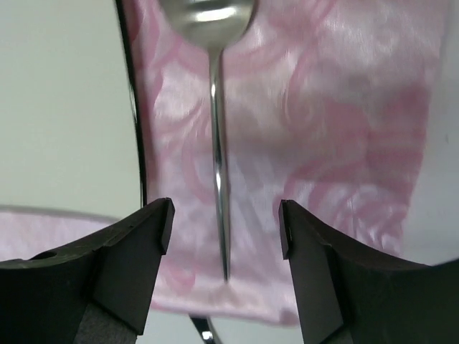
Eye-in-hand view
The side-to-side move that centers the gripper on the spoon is 7 mm to the left.
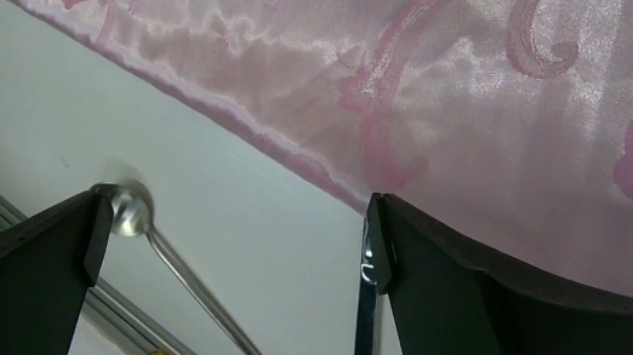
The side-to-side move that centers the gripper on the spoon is 87 mm to the left.
